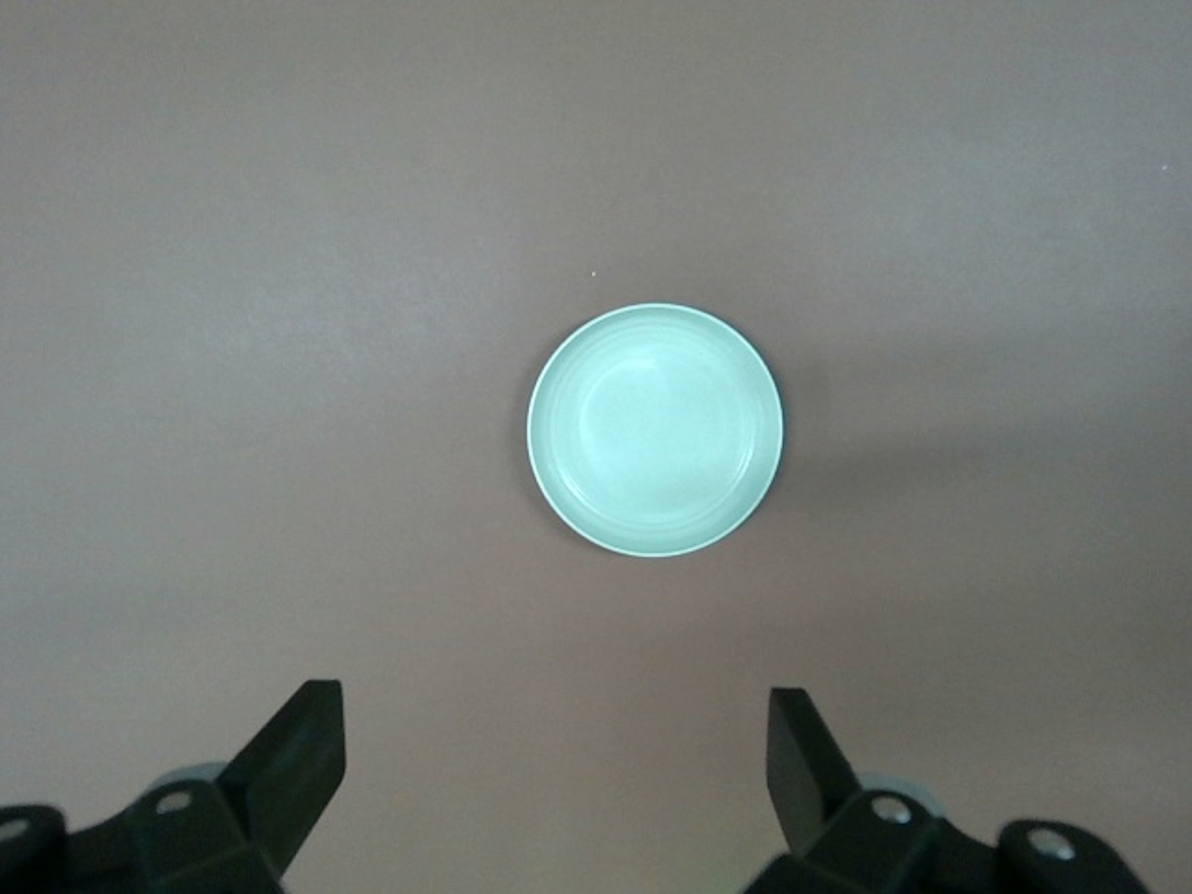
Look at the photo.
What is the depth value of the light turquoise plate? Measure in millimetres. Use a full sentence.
The scene depth at the light turquoise plate is 533mm.
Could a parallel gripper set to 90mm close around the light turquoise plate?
No.
